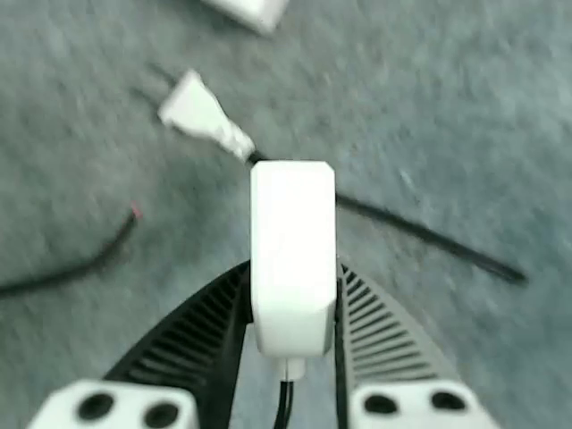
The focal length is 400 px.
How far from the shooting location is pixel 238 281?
120 millimetres

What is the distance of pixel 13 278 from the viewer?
0.682ft

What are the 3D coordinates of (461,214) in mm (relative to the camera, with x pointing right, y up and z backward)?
(72, 0, -167)

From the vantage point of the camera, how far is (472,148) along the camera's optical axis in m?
0.161

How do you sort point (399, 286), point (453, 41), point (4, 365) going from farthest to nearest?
point (4, 365), point (399, 286), point (453, 41)

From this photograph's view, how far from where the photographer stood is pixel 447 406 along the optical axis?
0.076 m

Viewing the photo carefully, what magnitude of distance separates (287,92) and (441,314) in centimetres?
11.7

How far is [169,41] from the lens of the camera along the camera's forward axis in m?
0.173

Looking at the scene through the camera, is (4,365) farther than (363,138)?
Yes

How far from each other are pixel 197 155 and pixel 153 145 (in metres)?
0.021

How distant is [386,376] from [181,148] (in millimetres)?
134

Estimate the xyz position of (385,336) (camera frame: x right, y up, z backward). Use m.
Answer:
(0.023, -0.028, -0.094)

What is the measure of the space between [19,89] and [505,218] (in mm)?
222

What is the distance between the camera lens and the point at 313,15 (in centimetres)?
16.1

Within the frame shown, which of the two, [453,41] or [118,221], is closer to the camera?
[453,41]

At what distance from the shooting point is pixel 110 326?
204 millimetres

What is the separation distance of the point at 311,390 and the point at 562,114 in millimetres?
159

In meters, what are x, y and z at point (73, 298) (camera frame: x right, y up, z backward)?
(-0.107, -0.042, -0.204)

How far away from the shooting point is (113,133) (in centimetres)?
18.4

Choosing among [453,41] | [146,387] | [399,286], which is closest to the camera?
[146,387]

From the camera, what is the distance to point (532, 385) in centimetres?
17.9

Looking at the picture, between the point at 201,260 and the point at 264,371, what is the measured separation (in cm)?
6.3

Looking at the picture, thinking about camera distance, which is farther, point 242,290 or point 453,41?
point 453,41
